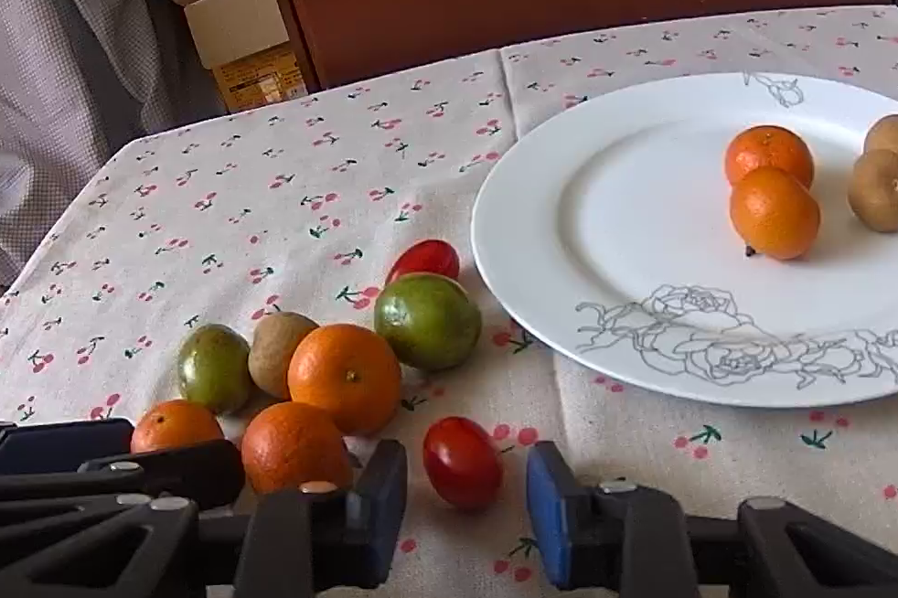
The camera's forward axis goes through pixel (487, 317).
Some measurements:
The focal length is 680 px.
Please state where the kiwi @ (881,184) is relative to the camera as three numbers (x, y, z) in mm, using axes x right, y up, z backward.

(139, 38, -194)

